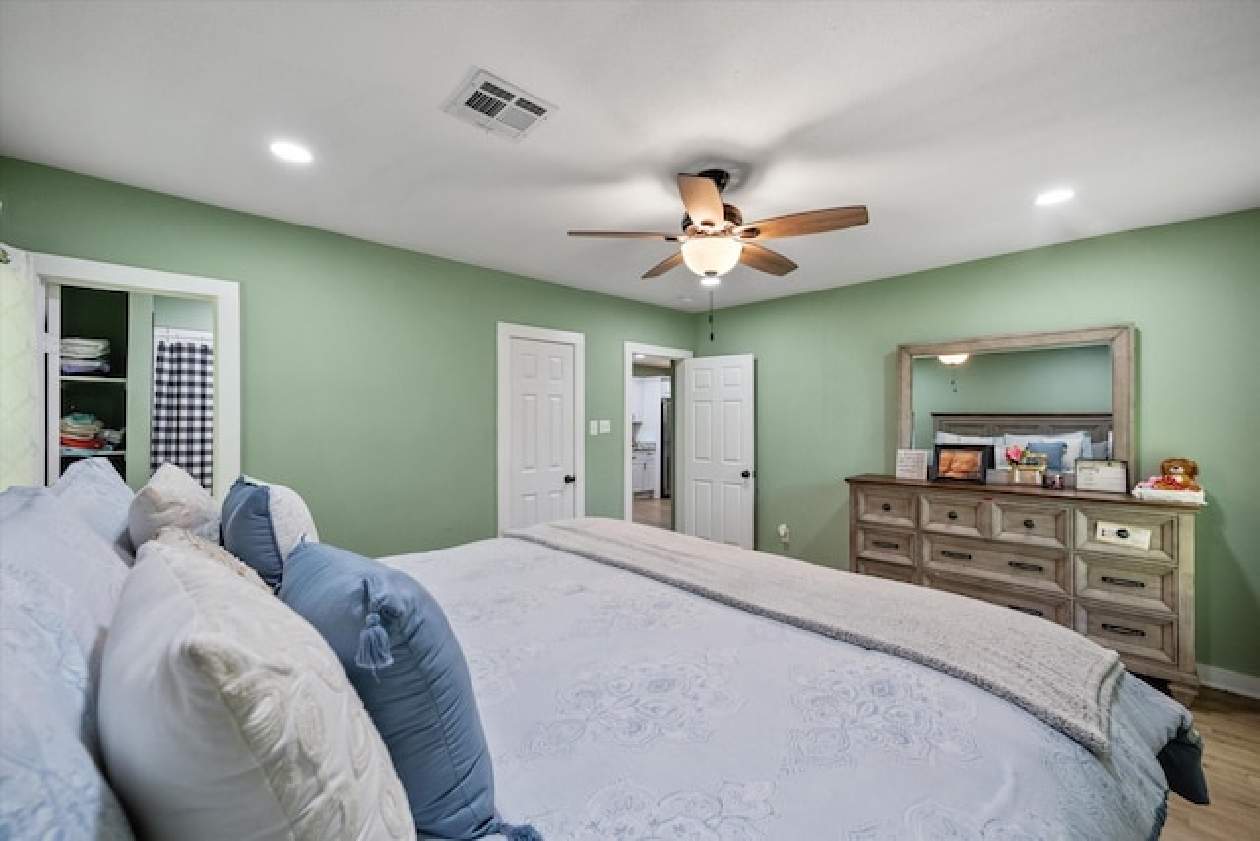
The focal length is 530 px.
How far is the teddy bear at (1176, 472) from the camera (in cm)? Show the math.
Edge pixels: (1159, 473), (1198, 473)
True span ≈ 20.8 cm
Apparent span = 1198 - 1159 = 39 px
Depth = focal length · true span / apparent span = 530 · 20.8 / 39 = 282.7 cm
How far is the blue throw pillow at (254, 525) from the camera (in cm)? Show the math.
Edge pixels: (244, 475), (264, 582)
True span ≈ 29.3 cm
Apparent span = √((264 - 244)² + (582 - 475)²) = 109 px
Depth = focal length · true span / apparent span = 530 · 29.3 / 109 = 142.5 cm
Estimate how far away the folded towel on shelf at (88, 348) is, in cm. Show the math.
Edge pixels: (60, 348), (110, 348)
True span ≈ 29.2 cm
Apparent span = 110 - 60 = 50 px
Depth = focal length · true span / apparent span = 530 · 29.2 / 50 = 309.5 cm
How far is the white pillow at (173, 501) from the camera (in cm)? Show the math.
Edge pixels: (128, 510), (219, 510)
True span ≈ 24.9 cm
Apparent span = 219 - 128 = 91 px
Depth = focal length · true span / apparent span = 530 · 24.9 / 91 = 145.0 cm
